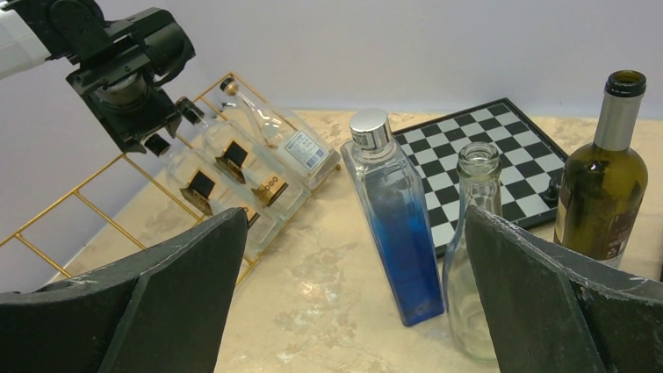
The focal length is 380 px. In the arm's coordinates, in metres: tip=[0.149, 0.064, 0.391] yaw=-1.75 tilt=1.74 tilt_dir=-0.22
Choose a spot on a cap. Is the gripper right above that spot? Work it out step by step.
Cap: at (369, 122)
Where the gripper would land: below the image
Error right in the image ≈ -0.001 m
Error up in the image ≈ 0.180 m
Image right, in the arm's axes = (cos(yaw), sin(yaw)) = (cos(-1.75), sin(-1.75)) = (-0.178, -0.984)
Image up, in the arm's axes = (-sin(yaw), cos(yaw)) = (0.984, -0.178)
Move = error right × image right + error up × image up = -0.001 × (-0.178, -0.984) + 0.180 × (0.984, -0.178) = (0.177, -0.031) m
Target = tip + move = (0.149, 0.064) + (0.177, -0.031) = (0.326, 0.033) m
Length of the move = √(0.177² + (-0.031)²) = 0.180 m
Lined up (within 0.02 m)? 0.180 ≥ 0.02, so no
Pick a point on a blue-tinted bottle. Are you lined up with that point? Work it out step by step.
Blue-tinted bottle: at (386, 179)
Where the gripper would land: below the image
Error right in the image ≈ 0.003 m
Error up in the image ≈ 0.159 m
Image right, in the arm's axes = (cos(yaw), sin(yaw)) = (cos(-1.75), sin(-1.75)) = (-0.178, -0.984)
Image up, in the arm's axes = (-sin(yaw), cos(yaw)) = (0.984, -0.178)
Move = error right × image right + error up × image up = 0.003 × (-0.178, -0.984) + 0.159 × (0.984, -0.178) = (0.156, -0.031) m
Target = tip + move = (0.149, 0.064) + (0.156, -0.031) = (0.305, 0.033) m
Length of the move = √(0.156² + (-0.031)²) = 0.159 m
Lined up (within 0.02 m)? 0.159 ≥ 0.02, so no
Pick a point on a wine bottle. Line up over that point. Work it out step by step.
Wine bottle: at (604, 177)
Where the gripper would land: below the image
Error right in the image ≈ 0.201 m
Error up in the image ≈ 0.179 m
Image right, in the arm's axes = (cos(yaw), sin(yaw)) = (cos(-1.75), sin(-1.75)) = (-0.178, -0.984)
Image up, in the arm's axes = (-sin(yaw), cos(yaw)) = (0.984, -0.178)
Move = error right × image right + error up × image up = 0.201 × (-0.178, -0.984) + 0.179 × (0.984, -0.178) = (0.140, -0.230) m
Target = tip + move = (0.149, 0.064) + (0.140, -0.230) = (0.289, -0.166) m
Length of the move = √(0.140² + (-0.230)²) = 0.269 m
Lined up before moving (within 0.02 m)? 0.269 ≥ 0.02, so no
